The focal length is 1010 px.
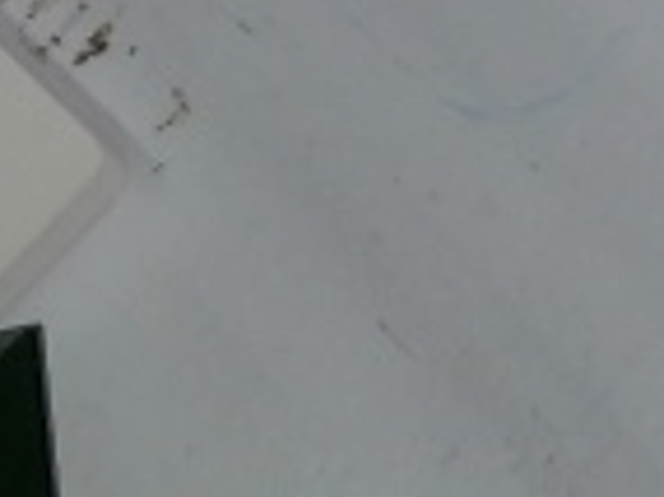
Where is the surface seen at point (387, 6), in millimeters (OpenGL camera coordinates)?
(17, 74, -318)

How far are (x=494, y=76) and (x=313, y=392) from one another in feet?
0.36

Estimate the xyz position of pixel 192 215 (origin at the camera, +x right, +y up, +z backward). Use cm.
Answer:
(-4.3, 1.0, -31.0)

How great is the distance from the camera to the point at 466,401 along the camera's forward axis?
0.996 feet

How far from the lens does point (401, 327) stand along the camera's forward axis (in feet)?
1.00

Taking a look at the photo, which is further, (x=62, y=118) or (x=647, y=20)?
(x=647, y=20)

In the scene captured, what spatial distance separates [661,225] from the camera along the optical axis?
0.31m

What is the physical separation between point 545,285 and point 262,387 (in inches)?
3.59

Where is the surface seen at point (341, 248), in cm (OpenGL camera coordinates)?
(0.3, 0.0, -30.9)

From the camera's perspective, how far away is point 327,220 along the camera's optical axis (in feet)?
1.02

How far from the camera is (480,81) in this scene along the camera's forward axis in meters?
0.32

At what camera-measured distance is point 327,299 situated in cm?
30.7

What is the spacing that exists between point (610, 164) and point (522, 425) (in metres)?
0.08

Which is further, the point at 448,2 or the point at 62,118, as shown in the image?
the point at 448,2

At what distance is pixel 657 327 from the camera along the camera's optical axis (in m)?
0.31

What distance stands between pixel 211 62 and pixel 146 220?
53 mm

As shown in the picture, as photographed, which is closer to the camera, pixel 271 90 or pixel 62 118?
pixel 62 118

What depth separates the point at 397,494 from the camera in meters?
0.30

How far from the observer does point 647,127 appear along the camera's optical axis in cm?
31.3

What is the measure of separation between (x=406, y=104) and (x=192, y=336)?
9.6 centimetres

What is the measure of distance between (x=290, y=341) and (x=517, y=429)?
74 mm
